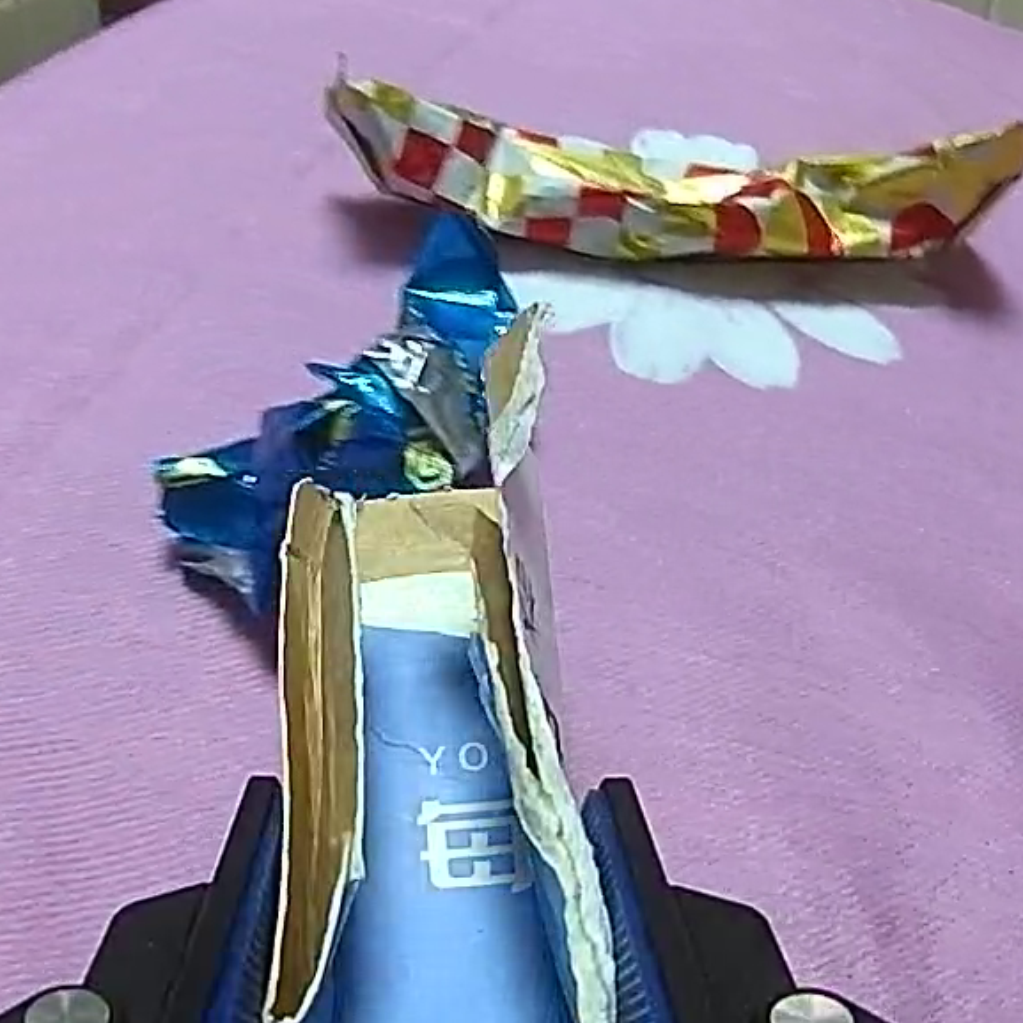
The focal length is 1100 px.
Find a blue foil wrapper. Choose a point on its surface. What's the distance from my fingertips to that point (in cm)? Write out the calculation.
Where the fingertips would meet: pixel (447, 862), depth ≈ 12.9 cm
Blue foil wrapper: pixel (357, 440), depth ≈ 19.0 cm
Ahead = object depth - fingertip depth = 19.0 - 12.9 = 6.1 cm
Right of the fingertips ≈ -1.5 cm
Down from the fingertips ≈ -5.7 cm
Total distance = √(ahead² + right² + down²) = √(6.1² + (-1.5)² + (-5.7)²) = 8.5 cm
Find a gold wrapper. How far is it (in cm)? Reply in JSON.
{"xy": [525, 185], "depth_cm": 25.9}
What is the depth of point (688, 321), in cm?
25.9
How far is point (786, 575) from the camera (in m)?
0.205
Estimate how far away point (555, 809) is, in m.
0.101
